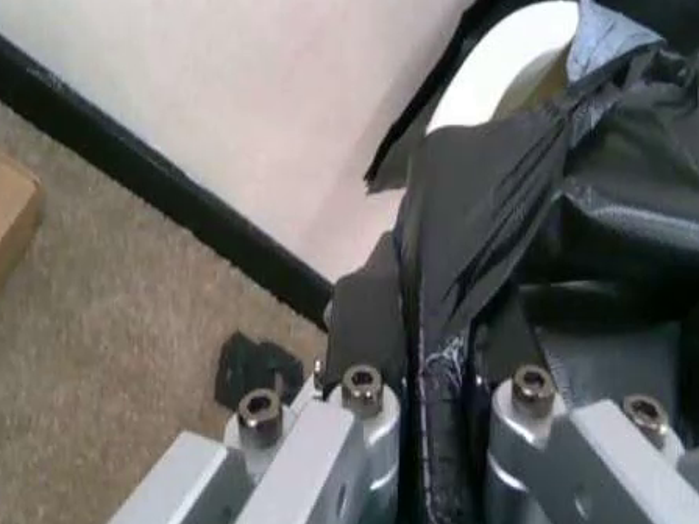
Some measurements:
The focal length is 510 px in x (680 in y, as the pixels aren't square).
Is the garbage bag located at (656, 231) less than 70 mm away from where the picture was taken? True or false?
False.
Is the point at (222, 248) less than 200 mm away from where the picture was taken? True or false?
False.
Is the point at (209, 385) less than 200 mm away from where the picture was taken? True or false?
False.
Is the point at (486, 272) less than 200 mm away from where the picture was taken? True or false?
True.
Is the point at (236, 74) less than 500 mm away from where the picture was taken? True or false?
True.
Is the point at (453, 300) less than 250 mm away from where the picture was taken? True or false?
True.
